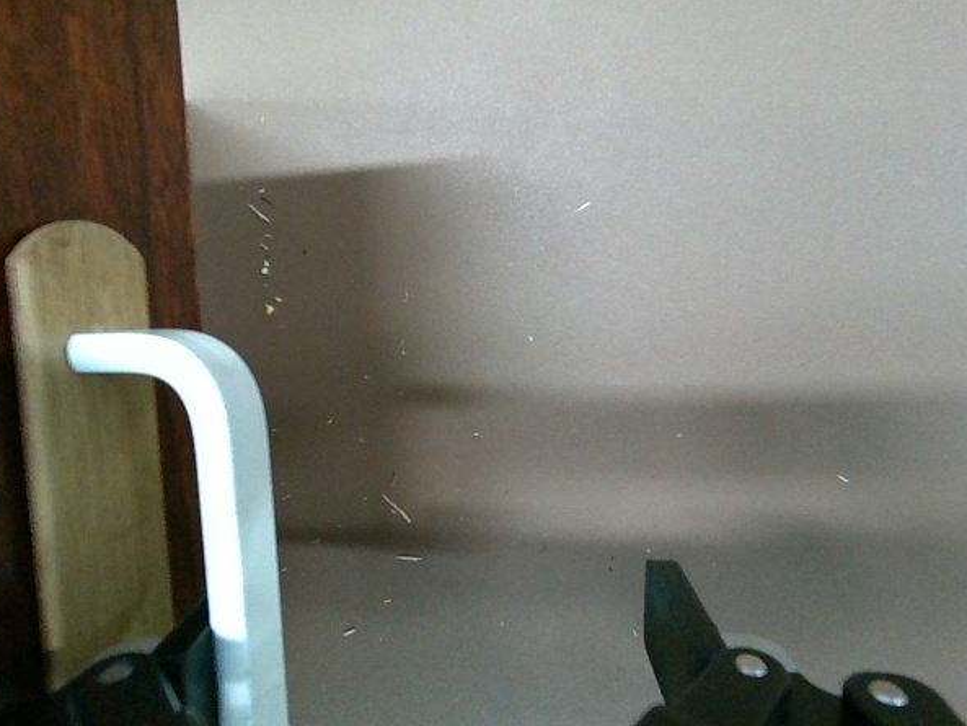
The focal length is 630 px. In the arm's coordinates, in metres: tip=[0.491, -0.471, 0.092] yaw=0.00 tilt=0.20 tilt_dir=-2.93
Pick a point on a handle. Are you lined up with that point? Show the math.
Handle: pixel (209, 376)
Going straight down, the gripper lands at: (526, 458)
Offset right in the image: about -0.030 m
Offset up in the image: about 0.063 m
Image right, in the arm's axes = (cos(yaw), sin(yaw)) = (cos(0.00), sin(0.00)) = (1.000, 0.000)
Image up, in the arm's axes = (-sin(yaw), cos(yaw)) = (0.000, 1.000)
Move = offset right * image right + offset up * image up = -0.030 * (1.000, 0.000) + 0.063 * (0.000, 1.000) = (-0.030, 0.063) m
New position = tip + move = (0.491, -0.471) + (-0.030, 0.063) = (0.461, -0.408) m
Distance to move = sqrt((-0.030)^2 + 0.063^2) = 0.070 m
Lined up (within 0.02 m)? 0.070 >= 0.02, so no
